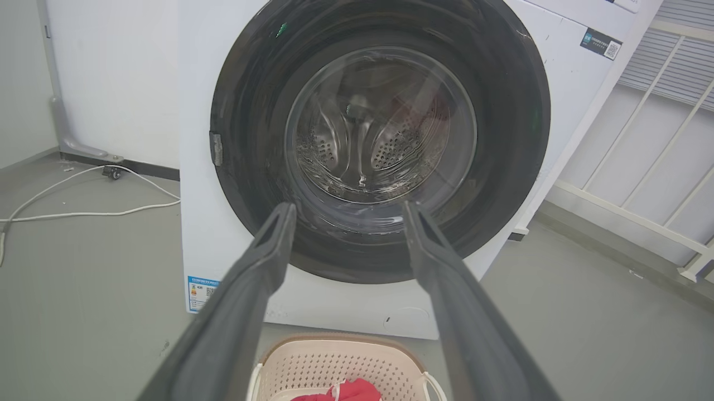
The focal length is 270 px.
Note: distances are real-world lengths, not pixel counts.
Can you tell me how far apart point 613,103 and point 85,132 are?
2378 millimetres

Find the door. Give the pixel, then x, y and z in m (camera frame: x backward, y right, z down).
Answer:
[379,128], at (-0.479, 0.040, -0.113)

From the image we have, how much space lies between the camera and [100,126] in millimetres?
942

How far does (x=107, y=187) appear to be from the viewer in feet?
3.055

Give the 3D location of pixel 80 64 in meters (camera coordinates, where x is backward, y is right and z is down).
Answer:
(-0.845, -0.907, -0.422)

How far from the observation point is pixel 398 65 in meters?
0.401

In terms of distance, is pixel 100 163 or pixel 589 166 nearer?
pixel 100 163

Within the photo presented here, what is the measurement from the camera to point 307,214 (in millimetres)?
489

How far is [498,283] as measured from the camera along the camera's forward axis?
101.1 centimetres

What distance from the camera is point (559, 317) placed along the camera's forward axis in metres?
0.923

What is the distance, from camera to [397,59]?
391mm

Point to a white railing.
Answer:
[641, 222]

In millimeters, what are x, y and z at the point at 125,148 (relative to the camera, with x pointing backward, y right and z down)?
(-986, -857, -165)

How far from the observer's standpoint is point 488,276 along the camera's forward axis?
1.027 m

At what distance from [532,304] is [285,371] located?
2.905 feet

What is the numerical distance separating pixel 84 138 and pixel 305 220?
3.460 ft

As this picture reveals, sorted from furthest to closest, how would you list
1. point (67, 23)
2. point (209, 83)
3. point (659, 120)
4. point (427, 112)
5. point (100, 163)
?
point (659, 120)
point (100, 163)
point (67, 23)
point (427, 112)
point (209, 83)

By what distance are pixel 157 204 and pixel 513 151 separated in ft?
3.459

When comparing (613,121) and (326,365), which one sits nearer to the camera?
(326,365)
